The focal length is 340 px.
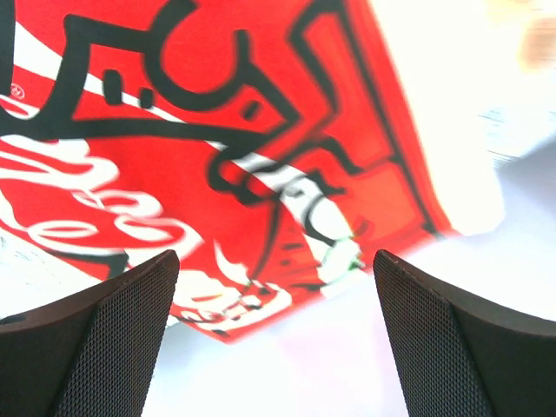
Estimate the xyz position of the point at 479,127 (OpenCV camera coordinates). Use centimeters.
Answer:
(12.2, -5.1, 20.4)

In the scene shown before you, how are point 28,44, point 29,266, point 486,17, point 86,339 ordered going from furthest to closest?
point 29,266 → point 486,17 → point 28,44 → point 86,339

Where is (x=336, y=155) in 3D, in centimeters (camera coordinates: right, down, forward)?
(2.9, -2.8, 17.0)

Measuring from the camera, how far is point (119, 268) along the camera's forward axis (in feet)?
0.619

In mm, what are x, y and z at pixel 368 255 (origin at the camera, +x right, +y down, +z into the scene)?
(62, 30, 234)

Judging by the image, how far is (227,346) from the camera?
0.292 m

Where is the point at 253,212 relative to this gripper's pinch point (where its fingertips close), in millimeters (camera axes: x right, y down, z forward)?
(-12, -19, 34)

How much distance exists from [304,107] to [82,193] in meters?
0.105

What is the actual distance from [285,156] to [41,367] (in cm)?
12.4

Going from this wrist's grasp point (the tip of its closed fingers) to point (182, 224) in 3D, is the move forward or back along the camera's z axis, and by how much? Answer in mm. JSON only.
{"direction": "forward", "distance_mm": 27}

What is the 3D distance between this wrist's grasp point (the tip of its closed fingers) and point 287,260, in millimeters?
71

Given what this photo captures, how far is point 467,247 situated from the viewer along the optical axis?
0.240 metres

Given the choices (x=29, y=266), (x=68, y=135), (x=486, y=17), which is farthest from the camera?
(x=29, y=266)

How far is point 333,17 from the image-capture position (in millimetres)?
125

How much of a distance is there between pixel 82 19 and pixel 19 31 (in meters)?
0.019

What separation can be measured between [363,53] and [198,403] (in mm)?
282

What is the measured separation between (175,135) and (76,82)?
0.129ft

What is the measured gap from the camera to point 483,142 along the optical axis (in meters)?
0.214

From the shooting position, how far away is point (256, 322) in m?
0.262

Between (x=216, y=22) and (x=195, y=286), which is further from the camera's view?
(x=195, y=286)

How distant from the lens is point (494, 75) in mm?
182

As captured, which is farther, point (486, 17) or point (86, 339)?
point (486, 17)

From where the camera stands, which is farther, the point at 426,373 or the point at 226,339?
the point at 226,339

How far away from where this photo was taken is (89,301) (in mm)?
88

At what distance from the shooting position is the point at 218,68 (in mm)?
129

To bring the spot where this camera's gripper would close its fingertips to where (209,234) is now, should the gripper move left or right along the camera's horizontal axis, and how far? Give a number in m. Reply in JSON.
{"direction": "left", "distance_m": 0.036}

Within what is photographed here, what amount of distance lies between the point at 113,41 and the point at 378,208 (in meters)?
0.156
